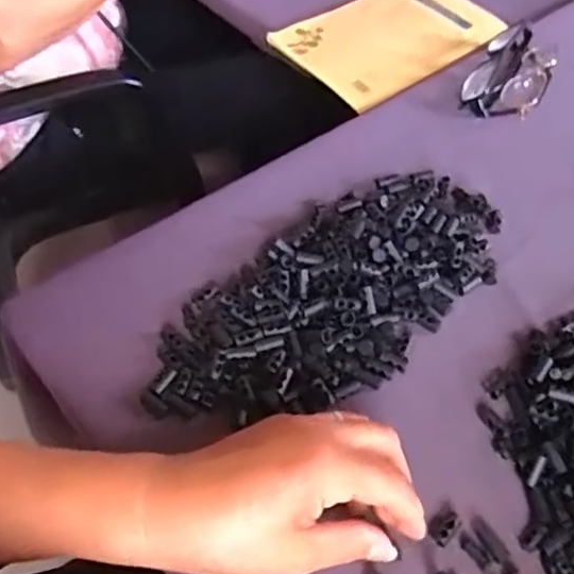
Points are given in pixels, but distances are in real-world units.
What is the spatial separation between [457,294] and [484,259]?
0.122ft

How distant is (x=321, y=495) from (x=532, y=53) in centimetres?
48.8

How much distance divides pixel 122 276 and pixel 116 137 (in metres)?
0.37

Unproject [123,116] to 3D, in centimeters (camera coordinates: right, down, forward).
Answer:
(-18.7, -19.6, 75.0)

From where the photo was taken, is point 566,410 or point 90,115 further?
point 90,115

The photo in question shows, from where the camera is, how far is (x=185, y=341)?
41.1 centimetres

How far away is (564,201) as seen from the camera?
489 millimetres

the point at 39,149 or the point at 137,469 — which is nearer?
the point at 137,469

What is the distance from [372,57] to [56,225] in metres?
0.45

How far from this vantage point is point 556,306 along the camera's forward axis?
17.22 inches

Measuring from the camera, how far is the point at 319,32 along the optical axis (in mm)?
658

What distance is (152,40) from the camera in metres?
0.81

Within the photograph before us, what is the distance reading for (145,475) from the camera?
30.0cm

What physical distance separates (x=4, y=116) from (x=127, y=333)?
32.4cm

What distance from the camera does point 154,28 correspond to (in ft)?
2.62

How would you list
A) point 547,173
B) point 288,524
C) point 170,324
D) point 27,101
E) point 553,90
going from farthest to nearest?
point 27,101 > point 553,90 > point 547,173 > point 170,324 > point 288,524

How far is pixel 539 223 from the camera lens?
1.566ft

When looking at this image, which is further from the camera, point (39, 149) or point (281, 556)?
point (39, 149)

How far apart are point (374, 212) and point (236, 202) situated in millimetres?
105

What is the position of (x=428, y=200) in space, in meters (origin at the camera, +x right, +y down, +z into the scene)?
(0.106, -0.064, 0.476)

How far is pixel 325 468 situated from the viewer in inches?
11.33

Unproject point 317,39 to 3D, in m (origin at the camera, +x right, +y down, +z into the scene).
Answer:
(0.031, -0.249, 0.653)

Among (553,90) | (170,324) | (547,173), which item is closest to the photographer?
(170,324)
